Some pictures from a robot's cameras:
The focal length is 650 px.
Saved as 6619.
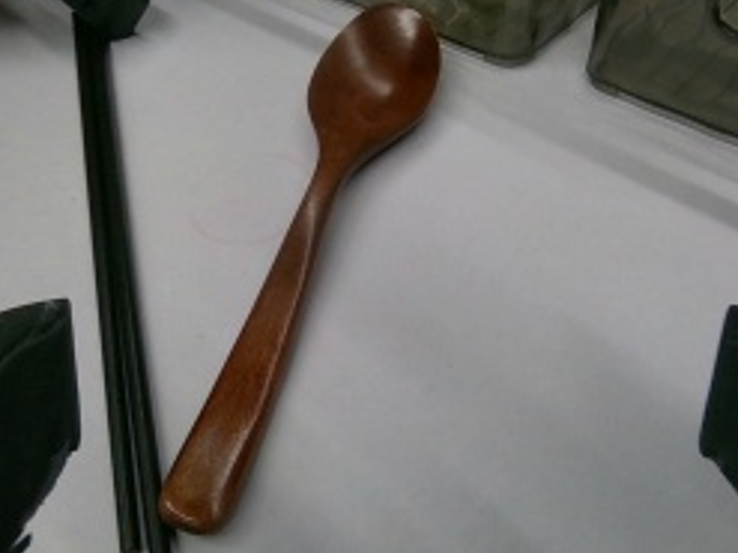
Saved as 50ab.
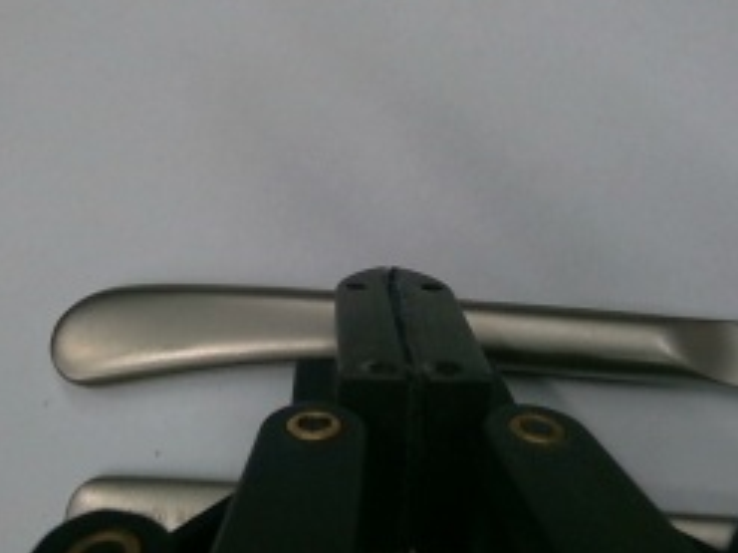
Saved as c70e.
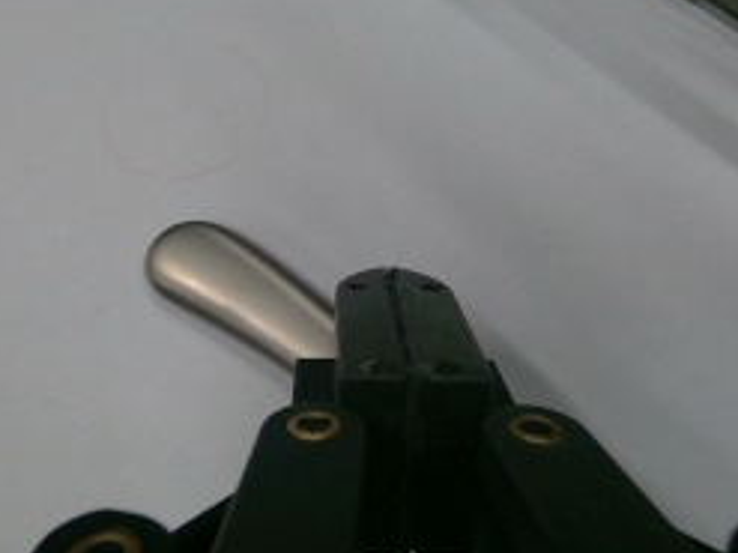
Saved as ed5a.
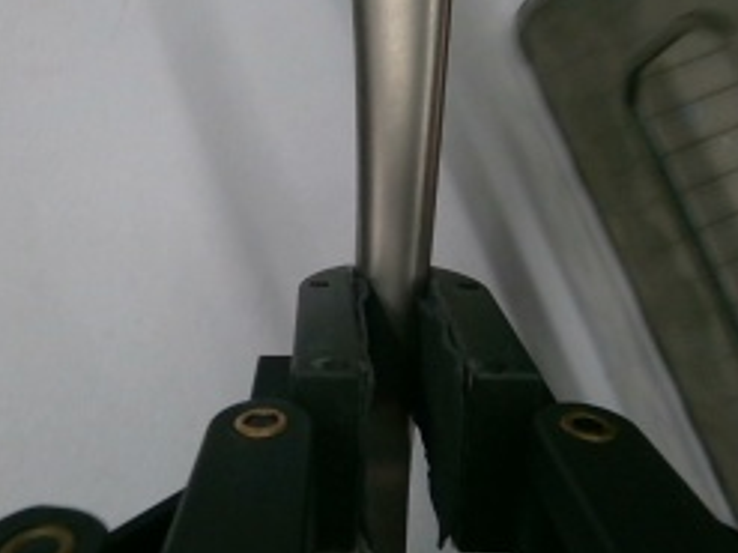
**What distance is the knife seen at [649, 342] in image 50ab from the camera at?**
106mm

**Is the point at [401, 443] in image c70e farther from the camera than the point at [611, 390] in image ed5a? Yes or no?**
no

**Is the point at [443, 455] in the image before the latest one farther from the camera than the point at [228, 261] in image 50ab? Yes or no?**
no

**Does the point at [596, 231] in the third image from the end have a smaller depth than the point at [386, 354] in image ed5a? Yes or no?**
no

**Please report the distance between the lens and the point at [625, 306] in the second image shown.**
114mm

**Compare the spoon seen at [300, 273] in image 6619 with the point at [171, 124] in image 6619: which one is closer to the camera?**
the spoon seen at [300, 273] in image 6619

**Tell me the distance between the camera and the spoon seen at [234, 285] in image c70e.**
128mm

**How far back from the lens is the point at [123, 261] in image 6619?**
182mm

